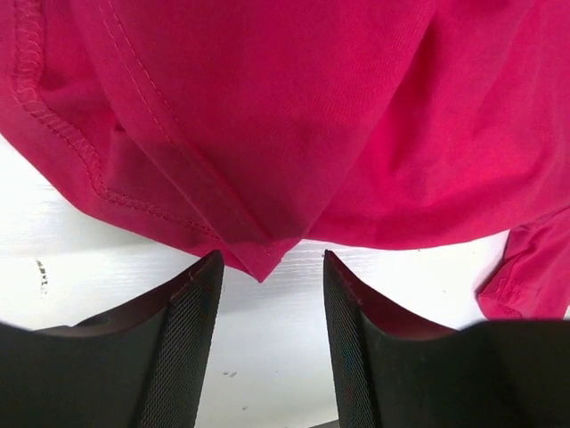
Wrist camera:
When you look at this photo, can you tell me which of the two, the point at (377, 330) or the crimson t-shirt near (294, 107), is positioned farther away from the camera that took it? The crimson t-shirt near (294, 107).
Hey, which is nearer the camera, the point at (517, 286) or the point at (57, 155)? The point at (57, 155).
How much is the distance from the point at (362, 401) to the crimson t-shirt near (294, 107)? About 9.5 centimeters.
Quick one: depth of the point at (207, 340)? About 11.9 centimeters.
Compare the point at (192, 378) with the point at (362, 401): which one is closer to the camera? The point at (362, 401).
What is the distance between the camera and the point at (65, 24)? About 10.2 centimeters.
